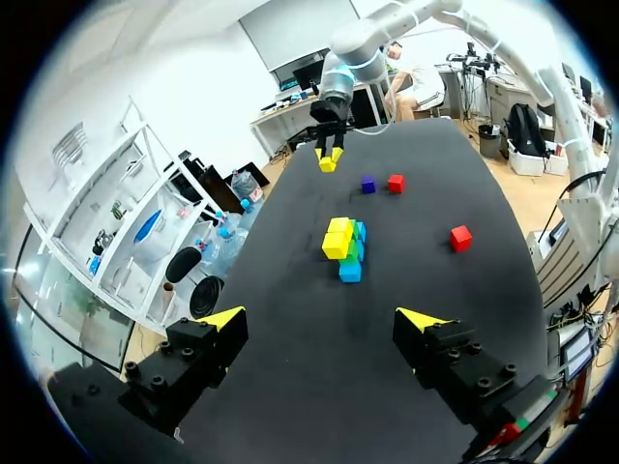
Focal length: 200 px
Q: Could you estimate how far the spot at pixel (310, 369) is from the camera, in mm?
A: 272 mm
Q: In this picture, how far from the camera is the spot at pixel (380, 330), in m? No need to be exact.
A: 0.27 m
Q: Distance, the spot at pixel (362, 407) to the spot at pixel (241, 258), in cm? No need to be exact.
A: 45 cm
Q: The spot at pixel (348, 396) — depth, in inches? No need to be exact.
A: 9 in
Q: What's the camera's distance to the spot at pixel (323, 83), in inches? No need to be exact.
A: 18 in
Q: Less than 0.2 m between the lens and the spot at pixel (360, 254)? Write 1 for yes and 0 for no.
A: 0
